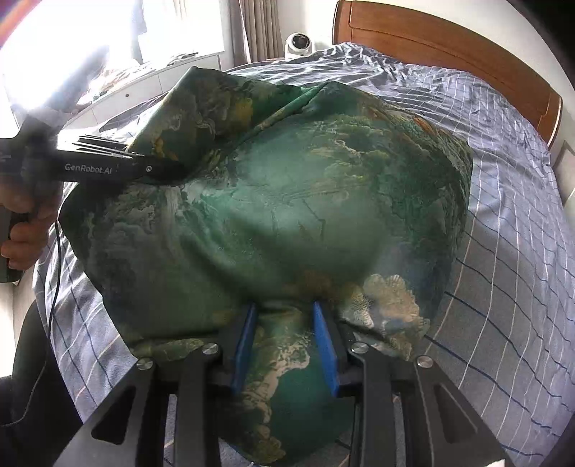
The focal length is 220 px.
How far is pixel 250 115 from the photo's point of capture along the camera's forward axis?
18.1 cm

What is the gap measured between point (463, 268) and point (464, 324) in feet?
0.21

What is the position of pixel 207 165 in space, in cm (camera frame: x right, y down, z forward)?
(-6.4, -7.1, 17.3)

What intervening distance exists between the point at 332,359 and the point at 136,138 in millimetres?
208

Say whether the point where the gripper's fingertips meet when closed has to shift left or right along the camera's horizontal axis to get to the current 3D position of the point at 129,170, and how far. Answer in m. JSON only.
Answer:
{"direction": "left", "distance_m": 0.111}

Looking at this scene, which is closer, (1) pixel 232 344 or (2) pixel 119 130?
(1) pixel 232 344

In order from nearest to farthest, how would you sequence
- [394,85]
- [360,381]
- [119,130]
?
[360,381] < [119,130] < [394,85]

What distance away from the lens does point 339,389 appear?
62mm

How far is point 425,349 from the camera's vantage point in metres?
0.12

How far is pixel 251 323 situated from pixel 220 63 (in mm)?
2246

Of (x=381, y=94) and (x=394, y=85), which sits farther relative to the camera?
(x=394, y=85)

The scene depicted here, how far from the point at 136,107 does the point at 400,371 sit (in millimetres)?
916

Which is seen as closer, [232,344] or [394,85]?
[232,344]

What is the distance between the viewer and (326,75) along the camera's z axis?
62.5cm

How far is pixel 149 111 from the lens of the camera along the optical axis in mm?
497

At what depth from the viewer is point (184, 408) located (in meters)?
0.05

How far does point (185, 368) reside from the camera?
6.4cm

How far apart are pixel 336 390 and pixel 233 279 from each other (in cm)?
7.8

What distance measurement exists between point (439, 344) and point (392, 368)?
98mm

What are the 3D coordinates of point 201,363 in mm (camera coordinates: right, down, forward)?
(-28, 41, 67)

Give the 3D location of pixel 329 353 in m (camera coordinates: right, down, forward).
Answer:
(0.018, 0.040, 0.076)

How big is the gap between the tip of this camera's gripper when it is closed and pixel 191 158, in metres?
0.15

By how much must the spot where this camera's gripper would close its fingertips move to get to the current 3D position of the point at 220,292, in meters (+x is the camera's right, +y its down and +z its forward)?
(-0.035, -0.012, -0.012)

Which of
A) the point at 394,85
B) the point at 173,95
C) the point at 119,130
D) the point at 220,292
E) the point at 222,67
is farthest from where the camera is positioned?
the point at 222,67

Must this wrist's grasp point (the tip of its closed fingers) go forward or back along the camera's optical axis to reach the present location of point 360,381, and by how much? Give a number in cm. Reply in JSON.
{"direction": "back", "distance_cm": 6.8}

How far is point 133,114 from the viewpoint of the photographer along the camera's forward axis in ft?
1.73

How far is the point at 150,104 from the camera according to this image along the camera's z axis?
548 millimetres
